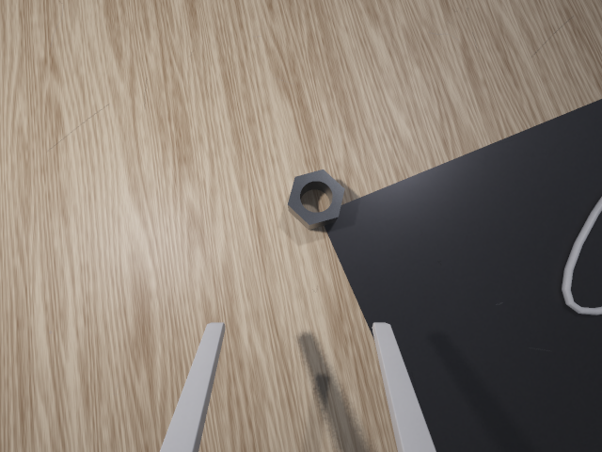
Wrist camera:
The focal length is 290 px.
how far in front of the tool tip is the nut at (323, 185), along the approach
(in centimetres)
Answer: 8.9 centimetres.
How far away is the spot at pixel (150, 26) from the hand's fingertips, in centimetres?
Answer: 24.6 centimetres.
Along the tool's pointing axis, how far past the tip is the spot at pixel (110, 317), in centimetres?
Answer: 3.3 centimetres.
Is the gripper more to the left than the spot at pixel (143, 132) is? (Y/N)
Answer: N.
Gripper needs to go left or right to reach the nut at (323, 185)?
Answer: Right.
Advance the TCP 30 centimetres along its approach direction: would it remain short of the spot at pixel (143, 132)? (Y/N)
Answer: N.
